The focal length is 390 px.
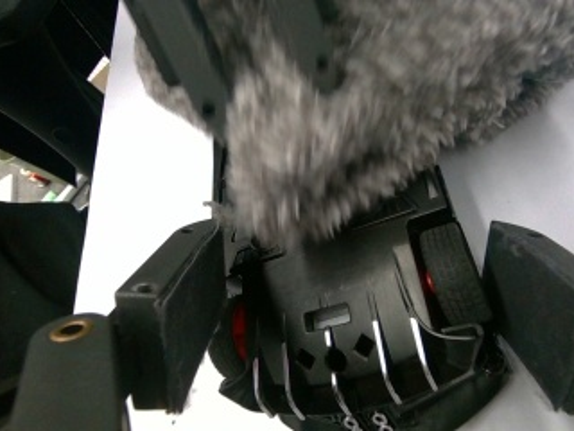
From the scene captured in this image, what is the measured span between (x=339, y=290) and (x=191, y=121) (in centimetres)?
5.5

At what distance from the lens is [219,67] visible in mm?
88

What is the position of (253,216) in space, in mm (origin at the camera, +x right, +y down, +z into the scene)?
(-6, 0, 72)

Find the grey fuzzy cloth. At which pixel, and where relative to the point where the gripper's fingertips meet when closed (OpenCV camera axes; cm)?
(402, 88), offset (0.6, -3.1, -3.7)

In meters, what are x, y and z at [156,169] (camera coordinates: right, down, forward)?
(-0.061, -0.022, 0.189)

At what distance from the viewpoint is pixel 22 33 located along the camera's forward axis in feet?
0.95

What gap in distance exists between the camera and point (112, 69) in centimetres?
24.9

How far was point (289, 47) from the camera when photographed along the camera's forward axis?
0.272ft

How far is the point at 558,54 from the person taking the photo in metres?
0.09

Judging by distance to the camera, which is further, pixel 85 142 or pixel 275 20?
pixel 85 142

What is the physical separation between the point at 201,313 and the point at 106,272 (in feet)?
0.37

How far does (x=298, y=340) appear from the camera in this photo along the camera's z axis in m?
0.08

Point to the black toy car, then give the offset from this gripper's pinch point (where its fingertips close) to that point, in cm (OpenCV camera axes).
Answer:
[357, 331], offset (-0.2, 1.7, -3.2)

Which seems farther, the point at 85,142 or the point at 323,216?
the point at 85,142

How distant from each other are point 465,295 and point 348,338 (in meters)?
0.03

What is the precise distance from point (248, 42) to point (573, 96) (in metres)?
0.10

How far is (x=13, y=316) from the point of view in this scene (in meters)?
0.27

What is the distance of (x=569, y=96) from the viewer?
11.9 cm

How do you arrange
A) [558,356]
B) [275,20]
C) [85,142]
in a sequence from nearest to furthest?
[558,356]
[275,20]
[85,142]
